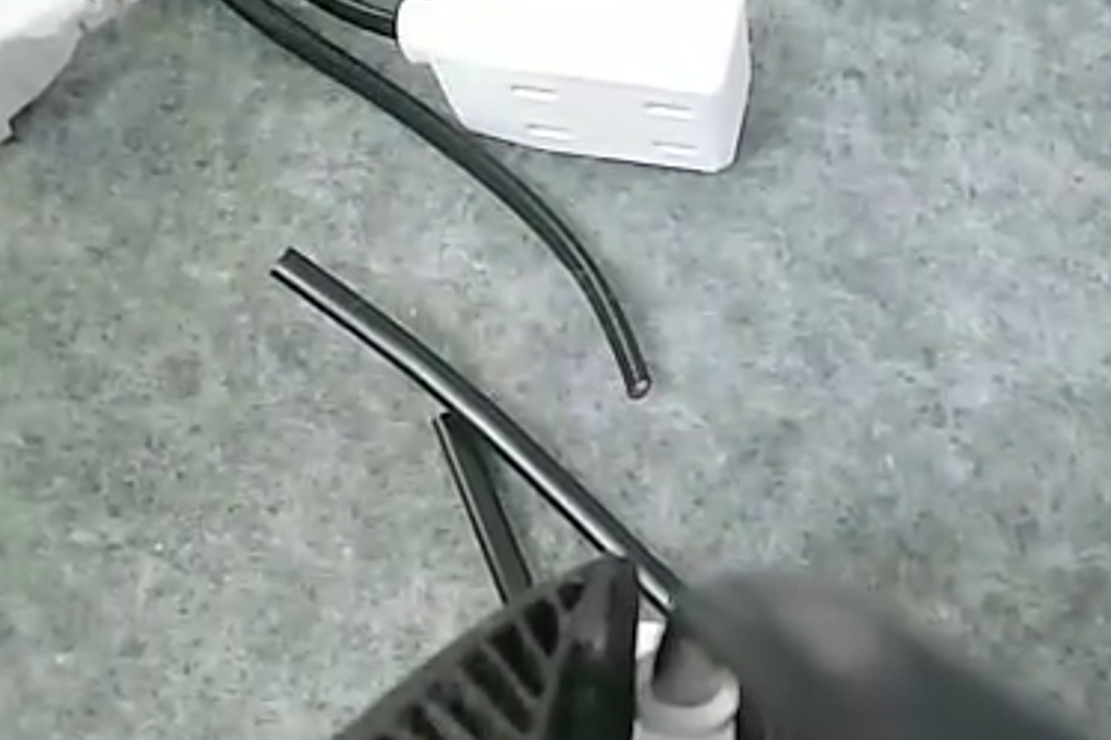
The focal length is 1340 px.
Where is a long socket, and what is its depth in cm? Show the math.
Pixel: (586, 66)
Endpoints: (400, 35), (751, 79)
Size in pixels = √((751 − 400)² + (79 − 35)²) = 354 px
True size ≈ 5.8 cm
Depth = focal length × true size / size in pixels = 1340 × 5.8 / 354 = 22.0 cm
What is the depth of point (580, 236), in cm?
23.0
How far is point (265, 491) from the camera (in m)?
0.216
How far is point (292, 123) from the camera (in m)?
0.238
